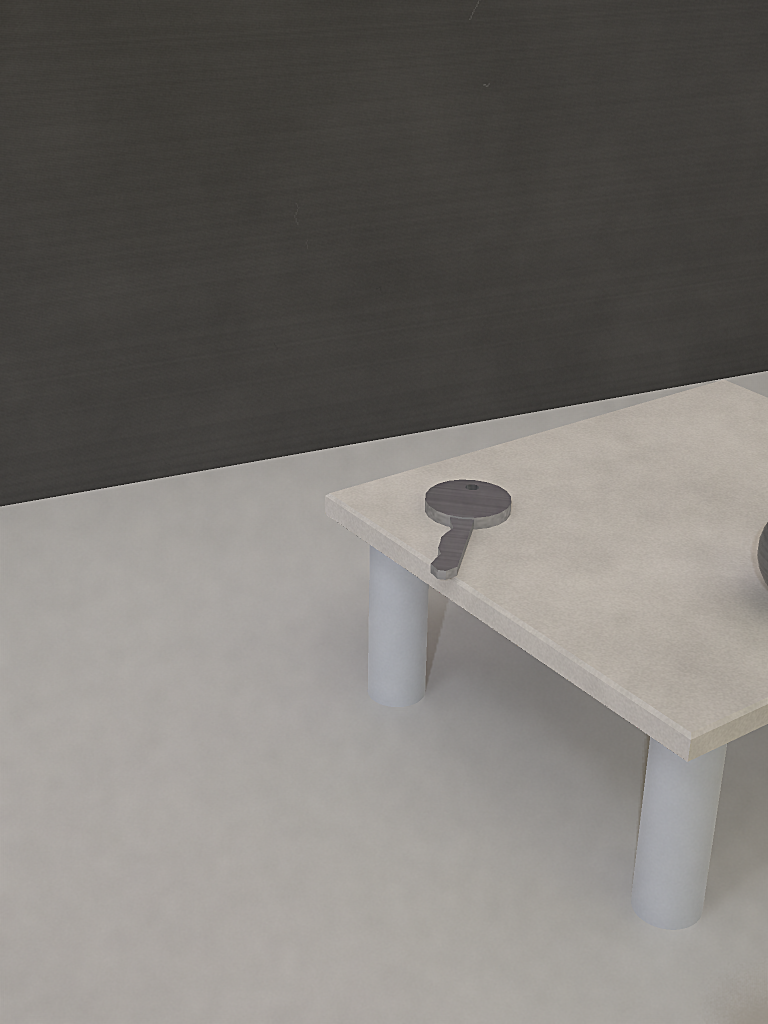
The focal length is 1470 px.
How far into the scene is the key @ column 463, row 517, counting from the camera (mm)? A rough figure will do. approximately 414 millimetres
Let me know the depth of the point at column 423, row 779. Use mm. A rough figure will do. approximately 424 millimetres
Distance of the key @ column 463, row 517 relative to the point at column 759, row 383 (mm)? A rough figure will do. approximately 339 millimetres
